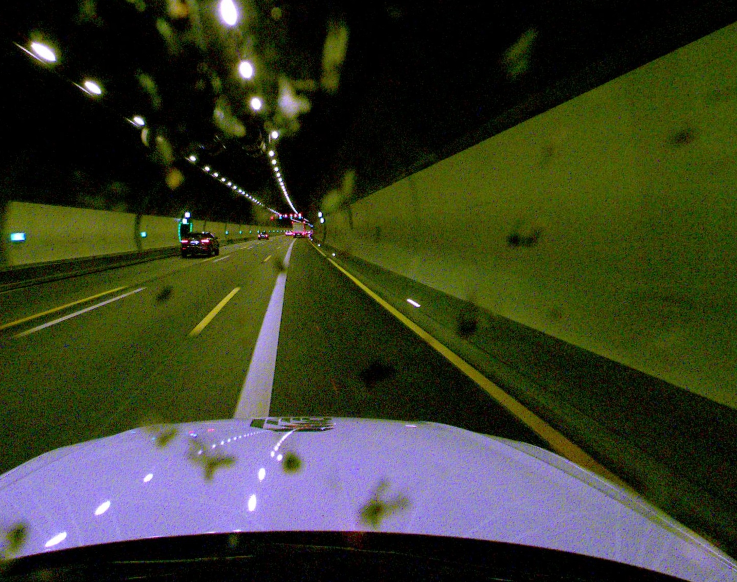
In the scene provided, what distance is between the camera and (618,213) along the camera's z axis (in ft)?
20.0

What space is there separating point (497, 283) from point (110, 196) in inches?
1166

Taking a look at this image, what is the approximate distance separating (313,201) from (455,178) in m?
50.3

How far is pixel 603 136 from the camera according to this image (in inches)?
241

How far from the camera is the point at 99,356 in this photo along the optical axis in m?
6.21

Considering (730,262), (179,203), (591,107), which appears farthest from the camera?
(179,203)

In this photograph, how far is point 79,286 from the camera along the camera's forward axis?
14528 millimetres

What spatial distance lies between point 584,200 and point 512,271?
214cm

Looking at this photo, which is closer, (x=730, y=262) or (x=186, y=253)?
(x=730, y=262)

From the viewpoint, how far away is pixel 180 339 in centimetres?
723

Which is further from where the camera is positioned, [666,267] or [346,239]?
[346,239]

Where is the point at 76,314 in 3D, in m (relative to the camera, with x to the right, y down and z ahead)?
(-5.88, 0.52, 9.34)

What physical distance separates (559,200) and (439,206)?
5.56m

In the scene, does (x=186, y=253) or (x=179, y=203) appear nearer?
(x=186, y=253)

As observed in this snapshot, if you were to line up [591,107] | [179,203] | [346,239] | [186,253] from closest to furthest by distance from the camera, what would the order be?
[591,107] < [186,253] < [346,239] < [179,203]

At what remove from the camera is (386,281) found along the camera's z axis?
46.3 ft

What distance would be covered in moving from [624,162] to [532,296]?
2.49 metres

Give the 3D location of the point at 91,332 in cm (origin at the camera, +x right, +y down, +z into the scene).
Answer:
(-454, 70, 766)

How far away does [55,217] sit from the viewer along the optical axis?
24.5 metres

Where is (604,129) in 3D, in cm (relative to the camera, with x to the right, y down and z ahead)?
(263, -184, 605)

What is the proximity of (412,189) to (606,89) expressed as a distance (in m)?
9.36

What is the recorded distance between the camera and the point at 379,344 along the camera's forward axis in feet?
23.2

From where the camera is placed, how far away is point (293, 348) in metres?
6.84
